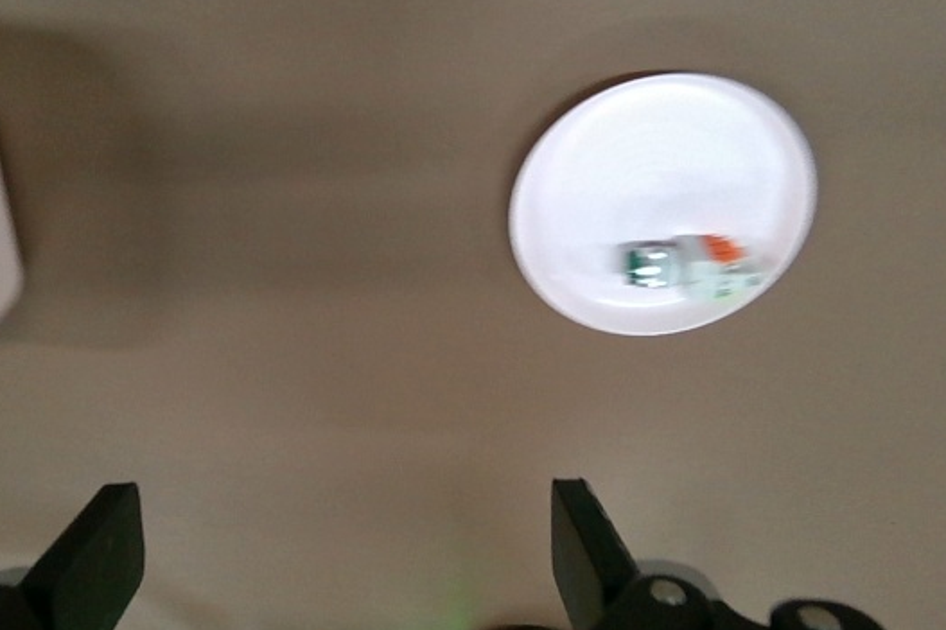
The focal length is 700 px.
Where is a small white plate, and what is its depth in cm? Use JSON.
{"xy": [670, 155], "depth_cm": 44.2}
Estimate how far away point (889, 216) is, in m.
0.450
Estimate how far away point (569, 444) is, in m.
0.564
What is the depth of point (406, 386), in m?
0.553
